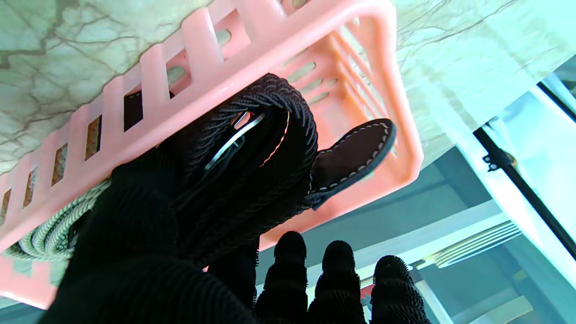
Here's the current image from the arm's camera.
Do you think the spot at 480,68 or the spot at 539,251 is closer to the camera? The spot at 480,68.
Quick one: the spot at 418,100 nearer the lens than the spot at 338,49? Nope.
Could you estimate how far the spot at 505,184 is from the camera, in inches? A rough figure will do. 21 in.
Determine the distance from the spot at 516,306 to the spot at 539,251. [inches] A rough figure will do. 5 in.
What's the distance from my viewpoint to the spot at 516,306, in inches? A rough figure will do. 17 in.
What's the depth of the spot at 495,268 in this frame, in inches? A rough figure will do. 18 in.
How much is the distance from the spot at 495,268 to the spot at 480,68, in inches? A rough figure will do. 17 in.
